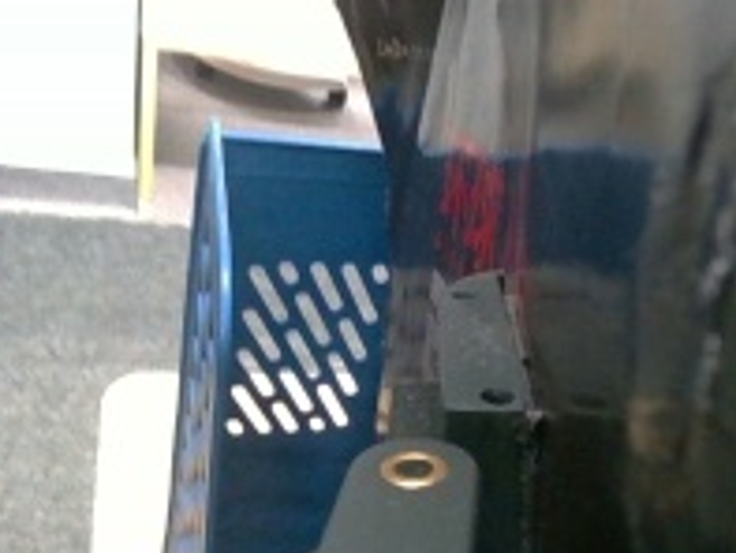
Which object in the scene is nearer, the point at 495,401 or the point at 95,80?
the point at 495,401

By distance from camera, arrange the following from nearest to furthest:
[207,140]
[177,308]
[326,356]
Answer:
[207,140]
[326,356]
[177,308]

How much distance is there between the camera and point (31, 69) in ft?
4.974

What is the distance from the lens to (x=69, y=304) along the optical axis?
4.762ft

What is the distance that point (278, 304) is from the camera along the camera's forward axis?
28.5 cm

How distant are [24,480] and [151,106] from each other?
756 mm

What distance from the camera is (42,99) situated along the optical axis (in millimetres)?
1557

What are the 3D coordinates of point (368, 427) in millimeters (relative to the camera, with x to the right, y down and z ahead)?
(1, 63, 336)

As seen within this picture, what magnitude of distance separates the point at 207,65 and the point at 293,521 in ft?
5.281

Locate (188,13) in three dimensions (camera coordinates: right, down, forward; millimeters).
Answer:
(-325, -484, 1538)

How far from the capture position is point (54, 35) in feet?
4.874

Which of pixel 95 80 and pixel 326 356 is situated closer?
pixel 326 356

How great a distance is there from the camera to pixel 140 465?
0.462 metres

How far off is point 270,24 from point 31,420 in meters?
0.834

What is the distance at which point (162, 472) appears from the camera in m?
0.460

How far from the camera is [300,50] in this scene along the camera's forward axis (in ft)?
5.341

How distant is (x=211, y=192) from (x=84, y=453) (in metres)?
1.098

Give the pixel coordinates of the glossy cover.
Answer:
(584, 222)

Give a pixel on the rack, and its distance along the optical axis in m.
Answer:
(285,353), 0.301 m
